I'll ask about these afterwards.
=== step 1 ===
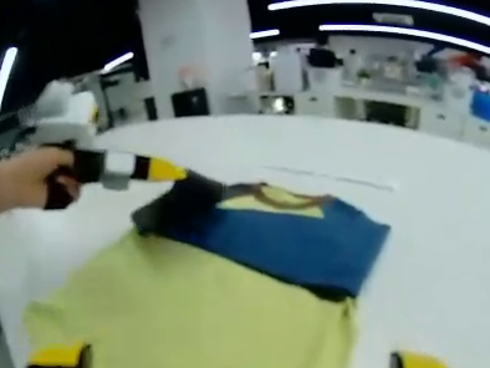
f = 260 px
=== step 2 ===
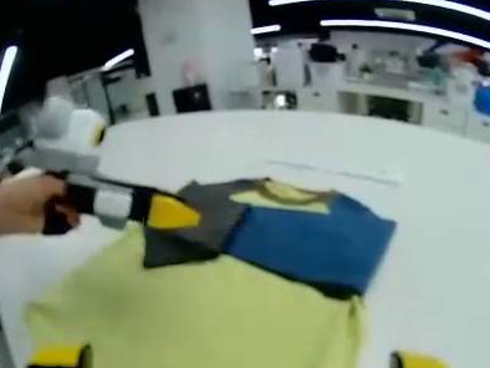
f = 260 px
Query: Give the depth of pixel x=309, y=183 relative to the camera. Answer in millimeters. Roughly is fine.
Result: 451 mm
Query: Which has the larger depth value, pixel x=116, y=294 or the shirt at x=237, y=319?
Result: Pixel x=116, y=294
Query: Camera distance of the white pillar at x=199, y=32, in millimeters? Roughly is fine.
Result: 2524 mm
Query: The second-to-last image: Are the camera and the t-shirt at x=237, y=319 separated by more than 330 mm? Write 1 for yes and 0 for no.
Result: 0
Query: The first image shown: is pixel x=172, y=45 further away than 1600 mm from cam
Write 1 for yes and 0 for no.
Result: 1
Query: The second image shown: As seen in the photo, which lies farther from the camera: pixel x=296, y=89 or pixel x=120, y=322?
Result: Pixel x=296, y=89
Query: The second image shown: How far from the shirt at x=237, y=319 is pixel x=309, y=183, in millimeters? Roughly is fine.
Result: 293 mm
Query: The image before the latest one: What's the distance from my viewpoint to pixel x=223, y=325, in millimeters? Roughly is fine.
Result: 213 mm
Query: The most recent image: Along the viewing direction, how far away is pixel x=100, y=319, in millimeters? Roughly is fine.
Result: 218 mm
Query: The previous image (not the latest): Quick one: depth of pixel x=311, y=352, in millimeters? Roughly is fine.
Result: 174 mm
